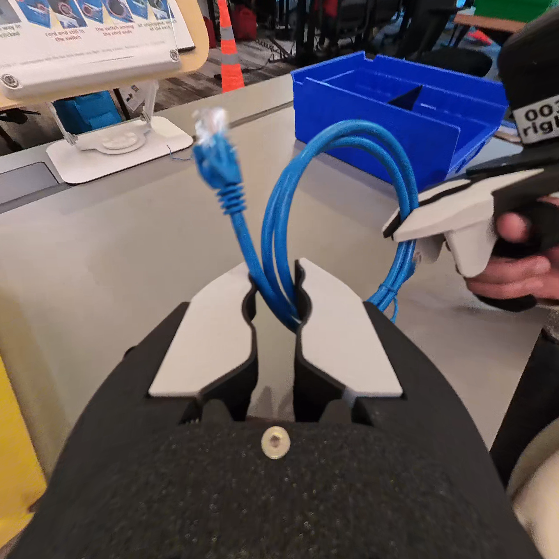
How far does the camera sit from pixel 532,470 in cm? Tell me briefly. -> From where the picture was taken, pixel 532,470 is about 21.4 cm away.
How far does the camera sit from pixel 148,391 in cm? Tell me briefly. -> From where the picture was taken, pixel 148,391 is about 6.2 cm away.
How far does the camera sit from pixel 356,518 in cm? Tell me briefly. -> From where the picture was taken, pixel 356,518 is about 4.0 cm away.
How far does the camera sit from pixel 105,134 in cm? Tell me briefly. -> From where the picture was taken, pixel 105,134 is about 45.6 cm away.
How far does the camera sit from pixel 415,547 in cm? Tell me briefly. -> From where the picture was taken, pixel 415,547 is about 3.7 cm away.
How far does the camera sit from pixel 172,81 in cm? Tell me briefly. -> From where the picture was taken, pixel 172,81 is about 260.1 cm away.
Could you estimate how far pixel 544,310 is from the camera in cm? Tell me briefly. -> In camera coordinates, pixel 544,310 has a depth of 25.0 cm.
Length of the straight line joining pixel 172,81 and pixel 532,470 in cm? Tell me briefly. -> Between pixel 172,81 and pixel 532,470, the distance is 364.8 cm.
